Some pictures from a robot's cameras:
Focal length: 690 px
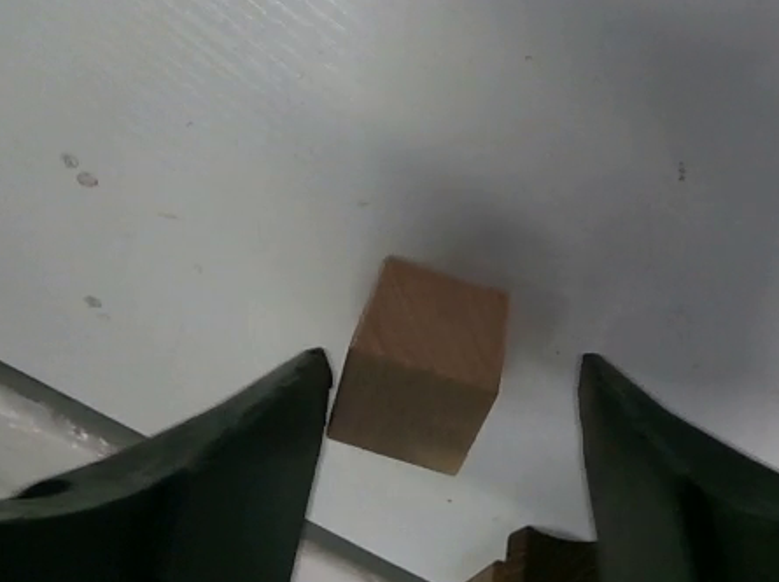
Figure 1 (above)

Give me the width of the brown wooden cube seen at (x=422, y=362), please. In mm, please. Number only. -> 29
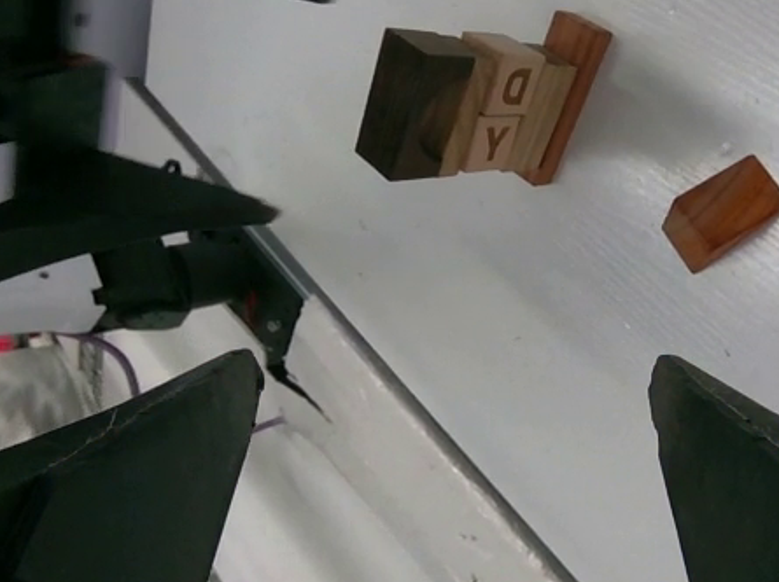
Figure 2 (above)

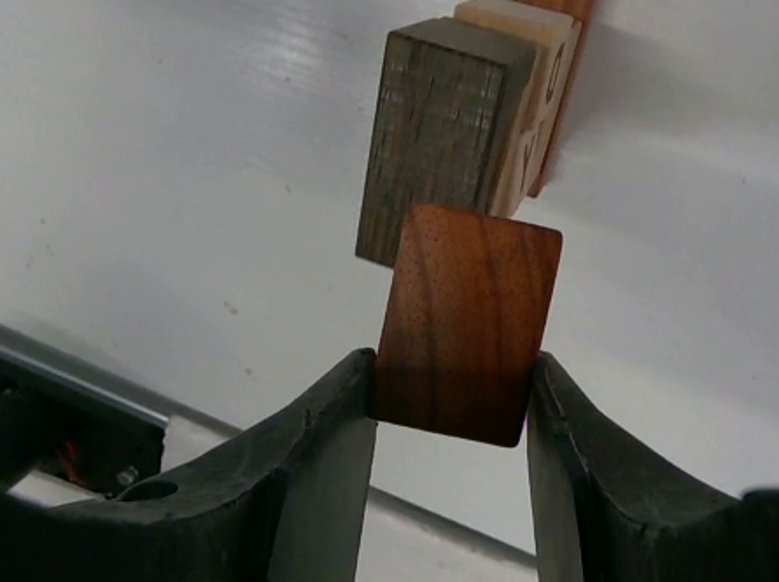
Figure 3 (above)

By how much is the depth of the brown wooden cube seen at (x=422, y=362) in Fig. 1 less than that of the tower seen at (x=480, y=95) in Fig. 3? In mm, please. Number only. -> 23
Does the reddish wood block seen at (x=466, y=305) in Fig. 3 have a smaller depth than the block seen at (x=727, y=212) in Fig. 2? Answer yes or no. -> Yes.
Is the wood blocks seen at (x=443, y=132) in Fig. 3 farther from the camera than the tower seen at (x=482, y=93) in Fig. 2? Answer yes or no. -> No.
